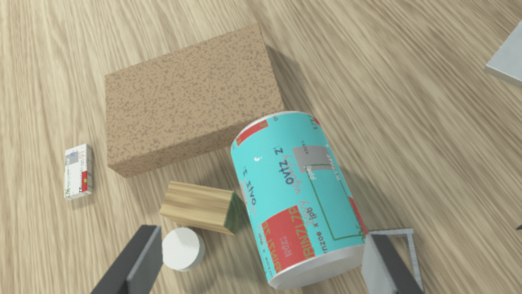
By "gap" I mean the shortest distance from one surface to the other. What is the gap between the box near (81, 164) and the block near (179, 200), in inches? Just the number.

3.7

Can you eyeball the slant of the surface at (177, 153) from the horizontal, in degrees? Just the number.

90

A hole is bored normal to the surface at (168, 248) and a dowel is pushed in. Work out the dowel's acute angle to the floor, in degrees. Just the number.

90

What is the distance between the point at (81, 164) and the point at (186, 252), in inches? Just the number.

5.9

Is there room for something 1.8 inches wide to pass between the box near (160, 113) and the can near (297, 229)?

Nope

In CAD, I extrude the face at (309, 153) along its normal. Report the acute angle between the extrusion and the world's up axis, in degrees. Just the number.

31

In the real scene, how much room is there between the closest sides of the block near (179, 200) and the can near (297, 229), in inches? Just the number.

0.3

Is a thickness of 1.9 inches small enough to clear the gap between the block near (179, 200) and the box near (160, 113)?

Nope

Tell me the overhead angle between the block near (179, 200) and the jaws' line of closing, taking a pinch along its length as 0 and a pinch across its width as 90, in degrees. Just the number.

12

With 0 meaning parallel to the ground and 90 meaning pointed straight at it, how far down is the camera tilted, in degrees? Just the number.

61

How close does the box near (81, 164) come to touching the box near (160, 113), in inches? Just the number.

1.4

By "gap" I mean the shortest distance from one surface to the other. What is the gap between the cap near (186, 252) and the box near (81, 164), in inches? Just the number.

4.0

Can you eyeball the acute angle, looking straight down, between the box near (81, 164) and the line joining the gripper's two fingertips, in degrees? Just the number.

74

